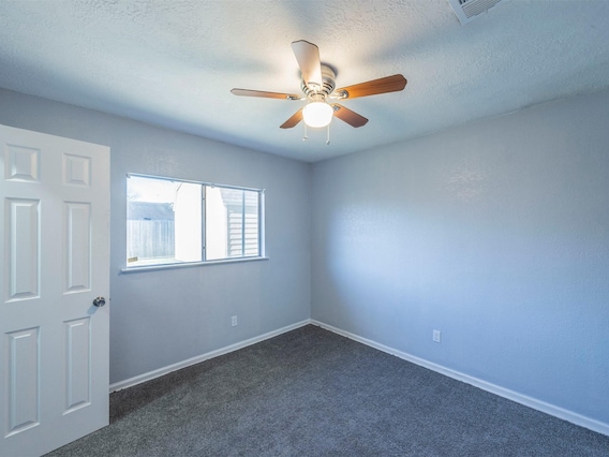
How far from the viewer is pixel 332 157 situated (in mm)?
3772

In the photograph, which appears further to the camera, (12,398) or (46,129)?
(46,129)

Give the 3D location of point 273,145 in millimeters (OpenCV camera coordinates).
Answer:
(-354, -978, 3262)

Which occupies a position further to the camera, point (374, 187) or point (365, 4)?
point (374, 187)

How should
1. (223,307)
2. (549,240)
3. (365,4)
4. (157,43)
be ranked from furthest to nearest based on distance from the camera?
(223,307)
(549,240)
(157,43)
(365,4)

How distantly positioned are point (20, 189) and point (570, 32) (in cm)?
321

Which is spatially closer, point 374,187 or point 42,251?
point 42,251

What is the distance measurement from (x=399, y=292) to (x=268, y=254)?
5.52 ft

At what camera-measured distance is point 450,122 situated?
8.35ft

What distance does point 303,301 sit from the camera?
4052 millimetres

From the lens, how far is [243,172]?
338 centimetres

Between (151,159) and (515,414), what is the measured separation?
150 inches

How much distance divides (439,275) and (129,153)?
320cm

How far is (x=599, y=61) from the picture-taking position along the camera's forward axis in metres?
1.60

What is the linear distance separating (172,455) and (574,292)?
304 cm

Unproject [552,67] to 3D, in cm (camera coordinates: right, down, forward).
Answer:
(154, -100, 167)

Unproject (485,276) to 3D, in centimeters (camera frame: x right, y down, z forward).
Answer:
(166, 44, 248)

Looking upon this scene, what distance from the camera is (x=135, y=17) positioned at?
1348 millimetres

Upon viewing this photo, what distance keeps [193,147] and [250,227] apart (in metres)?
1.16

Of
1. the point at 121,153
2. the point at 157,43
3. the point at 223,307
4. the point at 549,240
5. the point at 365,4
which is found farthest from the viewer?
the point at 223,307

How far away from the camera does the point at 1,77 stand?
74.8 inches

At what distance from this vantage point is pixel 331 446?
6.03ft

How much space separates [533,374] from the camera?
220 cm
